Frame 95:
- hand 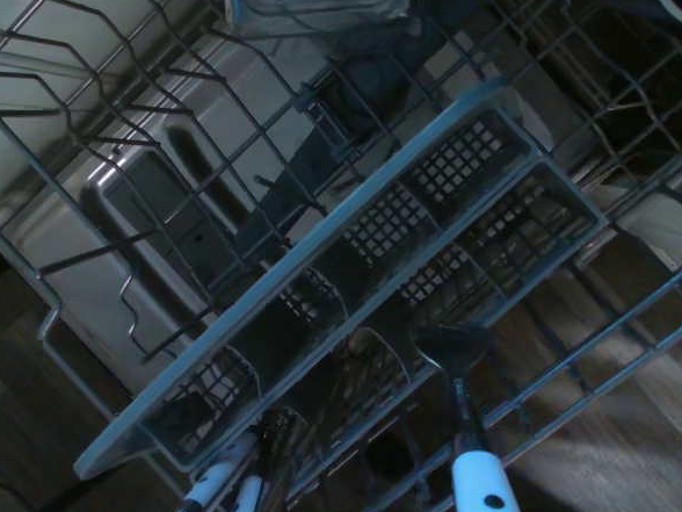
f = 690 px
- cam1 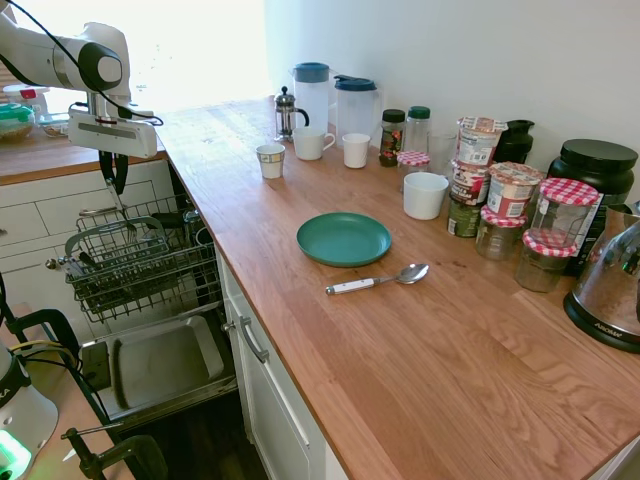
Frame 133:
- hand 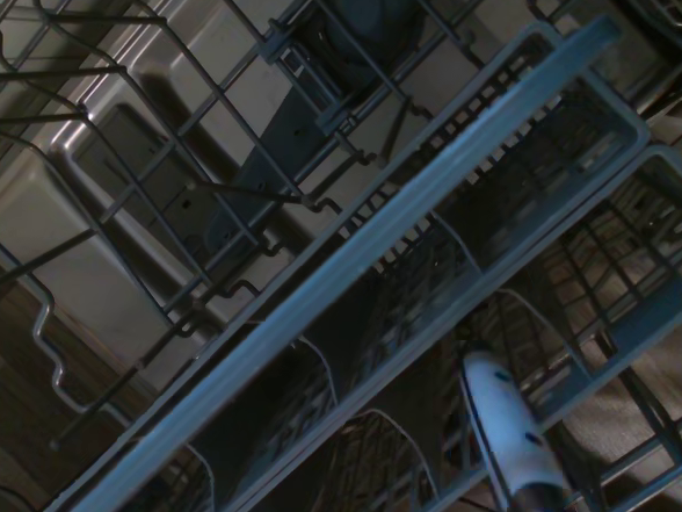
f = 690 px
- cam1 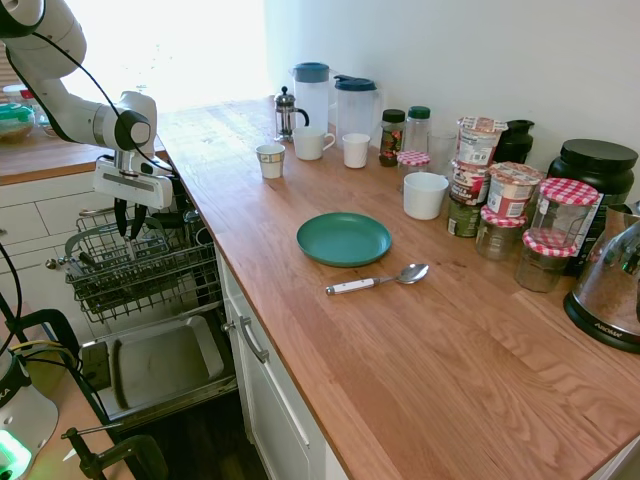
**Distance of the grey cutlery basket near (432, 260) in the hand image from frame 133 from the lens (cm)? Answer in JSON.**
{"result_cm": 26.4}

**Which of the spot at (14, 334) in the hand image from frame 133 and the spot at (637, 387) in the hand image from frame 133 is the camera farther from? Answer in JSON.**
{"result": "spot at (14, 334) in the hand image from frame 133"}

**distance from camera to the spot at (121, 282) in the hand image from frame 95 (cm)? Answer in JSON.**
{"result_cm": 84.8}

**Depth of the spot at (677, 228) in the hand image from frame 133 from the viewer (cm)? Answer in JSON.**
{"result_cm": 24.0}

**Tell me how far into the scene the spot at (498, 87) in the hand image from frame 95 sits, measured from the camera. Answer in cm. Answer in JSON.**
{"result_cm": 24.5}

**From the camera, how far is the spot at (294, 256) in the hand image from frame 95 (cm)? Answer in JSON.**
{"result_cm": 24.3}

